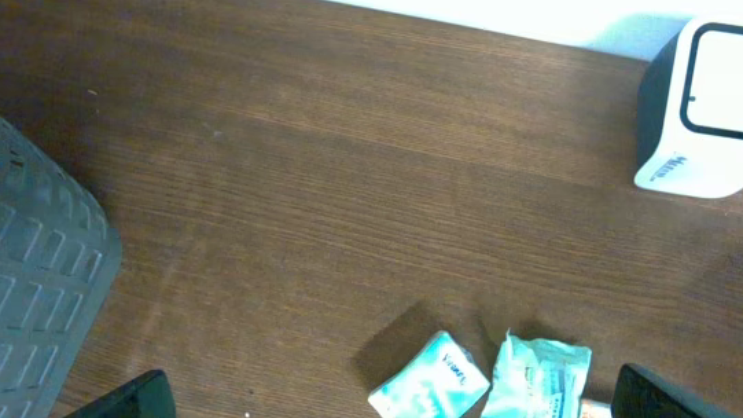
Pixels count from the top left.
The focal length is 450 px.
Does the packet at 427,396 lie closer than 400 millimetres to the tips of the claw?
yes
